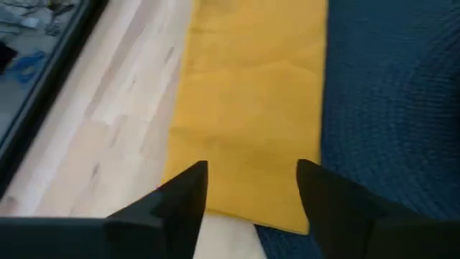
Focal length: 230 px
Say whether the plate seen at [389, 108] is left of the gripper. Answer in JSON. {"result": false}
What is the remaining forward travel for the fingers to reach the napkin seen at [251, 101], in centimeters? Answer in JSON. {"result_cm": 8.5}
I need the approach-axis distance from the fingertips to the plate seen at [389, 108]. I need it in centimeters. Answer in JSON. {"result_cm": 5.6}
